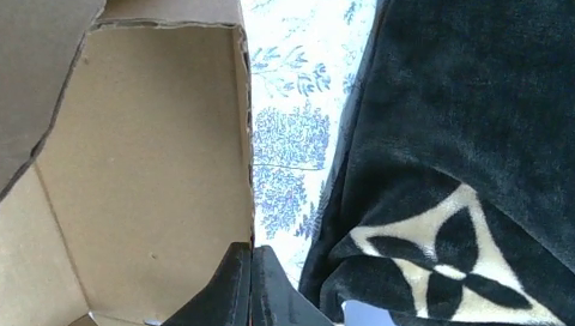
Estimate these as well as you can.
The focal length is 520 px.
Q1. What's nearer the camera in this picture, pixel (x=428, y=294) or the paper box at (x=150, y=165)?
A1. the paper box at (x=150, y=165)

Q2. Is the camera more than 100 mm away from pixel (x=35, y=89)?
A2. nope

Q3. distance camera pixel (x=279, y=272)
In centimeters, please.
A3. 11.8 cm

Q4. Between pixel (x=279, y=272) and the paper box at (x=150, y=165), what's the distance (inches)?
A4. 2.7 in

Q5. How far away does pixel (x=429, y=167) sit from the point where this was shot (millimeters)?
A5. 399 mm

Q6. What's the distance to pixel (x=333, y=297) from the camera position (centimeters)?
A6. 45.1 cm

